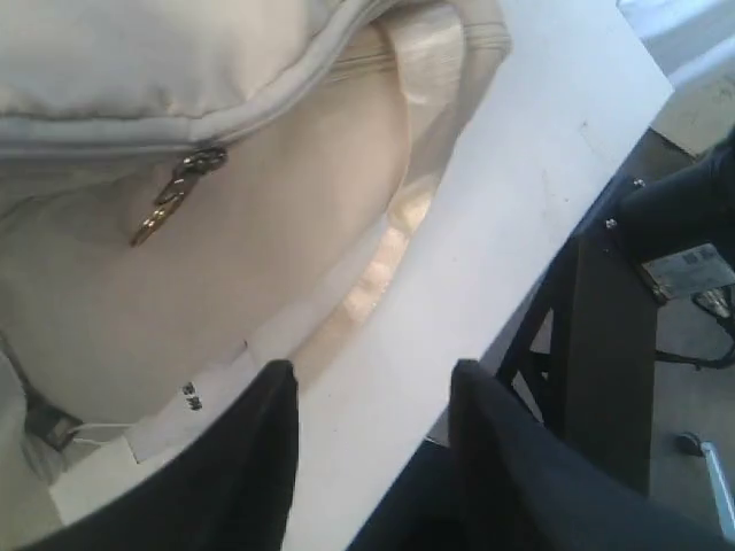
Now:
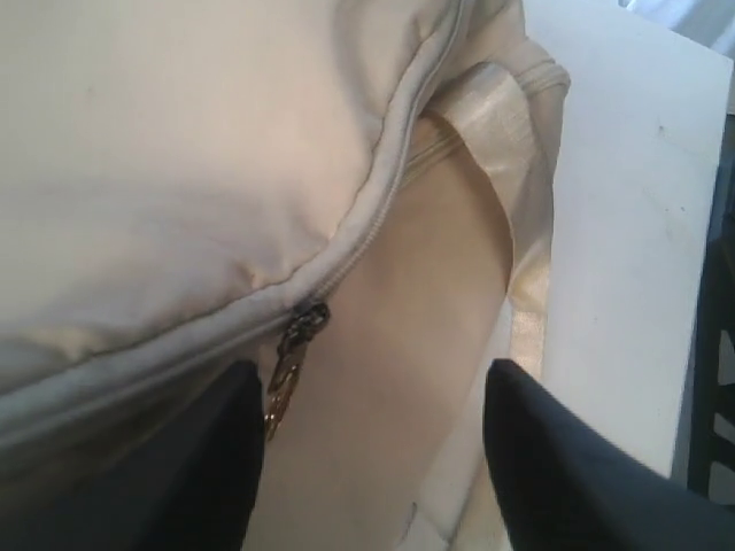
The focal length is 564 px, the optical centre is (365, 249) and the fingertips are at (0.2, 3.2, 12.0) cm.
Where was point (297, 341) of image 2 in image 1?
[191, 171]
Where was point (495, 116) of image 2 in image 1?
[432, 54]
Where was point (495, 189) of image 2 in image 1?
[408, 117]
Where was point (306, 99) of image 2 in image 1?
out of view
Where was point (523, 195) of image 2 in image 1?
[430, 131]
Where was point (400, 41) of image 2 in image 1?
out of view
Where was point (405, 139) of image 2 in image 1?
[343, 41]
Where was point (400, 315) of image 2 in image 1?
[291, 188]
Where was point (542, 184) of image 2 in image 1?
[450, 130]
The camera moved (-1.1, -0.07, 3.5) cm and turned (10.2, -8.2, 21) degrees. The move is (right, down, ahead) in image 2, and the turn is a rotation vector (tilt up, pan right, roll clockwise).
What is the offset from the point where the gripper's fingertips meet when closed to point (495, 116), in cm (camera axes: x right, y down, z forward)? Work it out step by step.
Same point in image 1: (432, 54)
Lens distortion: small
With the camera's turn undone = (432, 54) rotated by (-10.2, 8.2, -21) degrees = (454, 132)
Parallax in x = 454 - 495 = -41 px
Pixels from centre = 454 - 365 = 89 px
Depth = (focal length × move right - pixels from centre × move ahead) / parallax = (564 × (-1.1) - 89 × 3.5) / (-41) = (-620.4 - 311.5) / (-41) = -931.9 / (-41) = 22.7 cm
Right of the camera = (x - centre x) × depth / focal length = (495 - 365) × 22.7 / 564 = 5.2 cm
Down from the camera = (y - centre y) × depth / focal length = (116 - 249) × 22.7 / 564 = -5.4 cm
Offset = (right, down, depth) - fingertips = (5.2, -5.4, 22.7) - (0.2, 3.2, 12.0) = (5.0, -8.6, 10.7) cm
Between the fingers? no
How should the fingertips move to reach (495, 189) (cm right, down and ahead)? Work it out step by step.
Same point in image 1: (408, 117)
Lens distortion: small
With the camera's turn undone = (408, 117) rotated by (-10.2, 8.2, -21) degrees = (455, 195)
Parallax in x = 455 - 495 = -40 px
Pixels from centre = 455 - 365 = 90 px
Depth = (focal length × move right - pixels from centre × move ahead) / parallax = (564 × (-1.1) - 90 × 3.5) / (-40) = (-620.4 - 315) / (-40) = -935.4 / (-40) = 23.4 cm
Right of the camera = (x - centre x) × depth / focal length = (495 - 365) × 23.4 / 564 = 5.4 cm
Down from the camera = (y - centre y) × depth / focal length = (189 - 249) × 23.4 / 564 = -2.5 cm
Offset = (right, down, depth) - fingertips = (5.4, -2.5, 23.4) - (0.2, 3.2, 12.0) = (5.2, -5.7, 11.4) cm
Between the fingers? no
